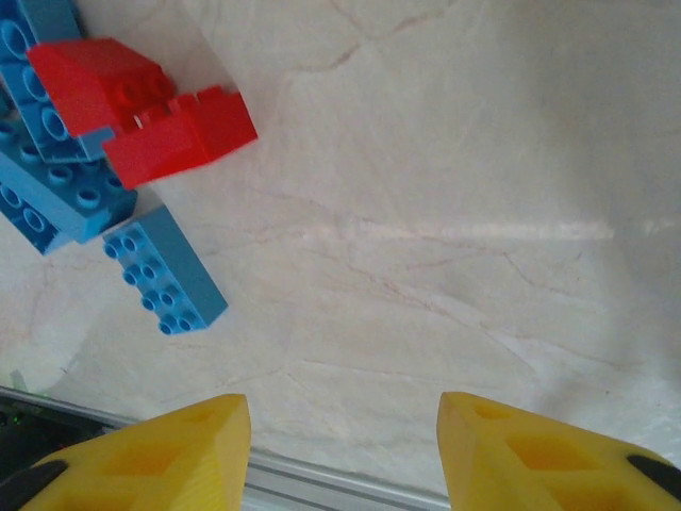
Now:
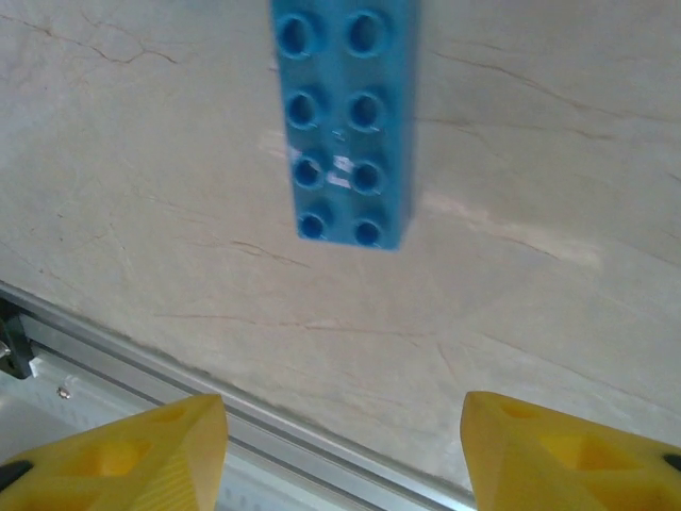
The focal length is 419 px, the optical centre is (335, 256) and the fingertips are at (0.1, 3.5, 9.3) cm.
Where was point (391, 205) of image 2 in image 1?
[189, 306]
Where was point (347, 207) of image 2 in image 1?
[174, 314]
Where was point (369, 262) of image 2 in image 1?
[227, 334]
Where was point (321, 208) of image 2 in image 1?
[166, 318]
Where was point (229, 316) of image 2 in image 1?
[192, 390]
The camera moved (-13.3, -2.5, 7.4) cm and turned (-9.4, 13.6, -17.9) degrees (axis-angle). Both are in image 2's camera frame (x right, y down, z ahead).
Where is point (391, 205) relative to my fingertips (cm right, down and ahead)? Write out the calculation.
In image 1: (189, 306)
Lens distortion: small
With the camera's turn undone = (189, 306) rotated by (9.4, -13.6, 17.9) degrees = (67, 170)
Parallax in x = 67 - 391 = -324 px
Pixels from centre = 67 - 335 = -268 px
Depth = (focal length * move right - pixels from centre * move ahead) / parallax = (419 * (-13.3) - (-268) * 7.4) / (-324) = (-5572.7 - (-1983.2)) / (-324) = -3589.5 / (-324) = 11.1 cm
Right of the camera = (x - centre x) * depth / focal length = (391 - 335) * 11.1 / 419 = 1.5 cm
Down from the camera = (y - centre y) * depth / focal length = (205 - 256) * 11.1 / 419 = -1.4 cm
From the fingertips = (right, down, depth) - fingertips = (1.5, -1.4, 11.1) - (0.1, 3.5, 9.3) = (1.4, -4.9, 1.8) cm
Between the fingers? no
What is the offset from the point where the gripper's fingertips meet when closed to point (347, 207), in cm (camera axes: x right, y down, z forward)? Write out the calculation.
In image 1: (174, 314)
Lens distortion: small
With the camera's turn undone = (174, 314) rotated by (9.4, -13.6, 17.9) degrees = (46, 173)
Parallax in x = 46 - 347 = -301 px
Pixels from centre = 46 - 335 = -289 px
Depth = (focal length * move right - pixels from centre * move ahead) / parallax = (419 * (-13.3) - (-289) * 7.4) / (-301) = (-5572.7 - (-2138.6)) / (-301) = -3434.1 / (-301) = 11.4 cm
Right of the camera = (x - centre x) * depth / focal length = (347 - 335) * 11.4 / 419 = 0.3 cm
Down from the camera = (y - centre y) * depth / focal length = (207 - 256) * 11.4 / 419 = -1.3 cm
From the fingertips = (right, down, depth) - fingertips = (0.3, -1.3, 11.4) - (0.1, 3.5, 9.3) = (0.2, -4.8, 2.1) cm
Between the fingers? no
